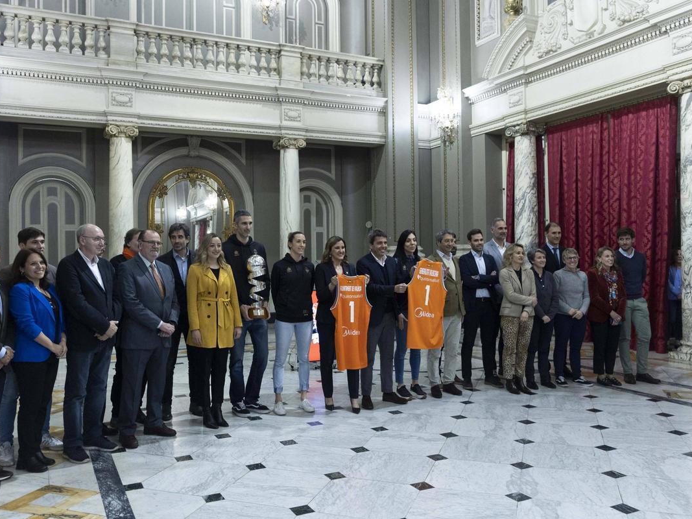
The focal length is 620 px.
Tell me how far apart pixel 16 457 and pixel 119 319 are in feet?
3.76

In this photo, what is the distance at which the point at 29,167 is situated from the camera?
32.2ft

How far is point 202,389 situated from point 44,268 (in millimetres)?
1652

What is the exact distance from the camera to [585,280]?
20.7ft

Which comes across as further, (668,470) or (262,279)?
(262,279)

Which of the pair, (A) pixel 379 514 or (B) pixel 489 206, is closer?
(A) pixel 379 514

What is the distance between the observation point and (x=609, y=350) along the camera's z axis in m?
6.43

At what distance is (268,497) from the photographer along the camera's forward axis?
3.55 metres

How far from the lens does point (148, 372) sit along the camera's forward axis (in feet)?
15.1

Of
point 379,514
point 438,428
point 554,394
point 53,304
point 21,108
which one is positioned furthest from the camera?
point 21,108

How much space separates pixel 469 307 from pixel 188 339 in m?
2.84

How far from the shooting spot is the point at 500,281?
601 cm

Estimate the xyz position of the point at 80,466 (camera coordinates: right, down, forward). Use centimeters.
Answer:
(-174, 136, 402)

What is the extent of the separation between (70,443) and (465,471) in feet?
8.59

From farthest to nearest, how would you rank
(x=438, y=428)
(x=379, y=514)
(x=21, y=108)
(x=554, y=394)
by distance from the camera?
(x=21, y=108) → (x=554, y=394) → (x=438, y=428) → (x=379, y=514)

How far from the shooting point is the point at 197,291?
15.4 ft

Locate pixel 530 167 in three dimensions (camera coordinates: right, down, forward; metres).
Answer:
(2.87, -1.44, 9.76)

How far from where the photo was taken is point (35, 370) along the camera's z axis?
3826mm

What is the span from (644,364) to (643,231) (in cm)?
236

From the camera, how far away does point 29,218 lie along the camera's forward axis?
9.89m

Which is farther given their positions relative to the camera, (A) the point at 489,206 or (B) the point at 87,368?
(A) the point at 489,206

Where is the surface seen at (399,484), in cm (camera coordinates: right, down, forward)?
(32, 136, 376)

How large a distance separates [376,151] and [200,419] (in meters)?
7.58
